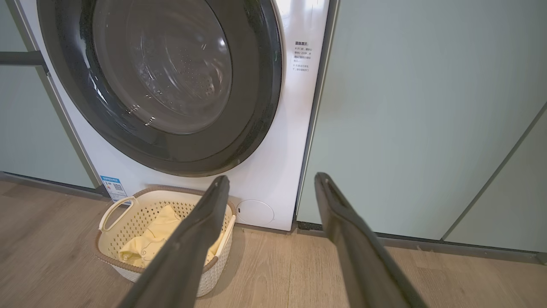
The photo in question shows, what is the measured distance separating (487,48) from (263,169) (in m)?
0.480

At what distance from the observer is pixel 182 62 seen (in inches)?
16.93

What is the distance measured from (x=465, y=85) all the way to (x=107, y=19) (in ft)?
2.247

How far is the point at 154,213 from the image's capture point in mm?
616

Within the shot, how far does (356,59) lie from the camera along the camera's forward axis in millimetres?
359

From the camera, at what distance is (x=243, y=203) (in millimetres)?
602

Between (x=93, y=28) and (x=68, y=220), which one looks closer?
(x=93, y=28)

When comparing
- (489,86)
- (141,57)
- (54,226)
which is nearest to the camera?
(489,86)

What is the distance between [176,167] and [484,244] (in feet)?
2.936

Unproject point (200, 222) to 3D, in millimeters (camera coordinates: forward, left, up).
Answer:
(75, 26, -24)

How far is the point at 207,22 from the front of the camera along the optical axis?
0.366 m

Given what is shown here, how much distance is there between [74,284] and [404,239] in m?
0.914

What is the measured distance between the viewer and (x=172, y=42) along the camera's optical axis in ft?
1.347

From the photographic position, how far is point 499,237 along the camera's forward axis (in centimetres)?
56.3

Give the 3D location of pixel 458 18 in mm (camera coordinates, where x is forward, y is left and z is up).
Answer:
(308, -292, 214)

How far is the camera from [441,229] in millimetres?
570

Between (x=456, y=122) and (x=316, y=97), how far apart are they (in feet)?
0.927

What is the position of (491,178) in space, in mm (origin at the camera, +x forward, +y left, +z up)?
(464, -510, -56)

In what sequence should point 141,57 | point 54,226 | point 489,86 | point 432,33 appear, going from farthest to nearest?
point 54,226 → point 141,57 → point 489,86 → point 432,33

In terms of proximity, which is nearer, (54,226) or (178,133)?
(178,133)

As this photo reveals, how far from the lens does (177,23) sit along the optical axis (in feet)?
1.272

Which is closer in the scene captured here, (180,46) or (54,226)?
(180,46)

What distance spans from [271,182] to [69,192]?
81.5 cm
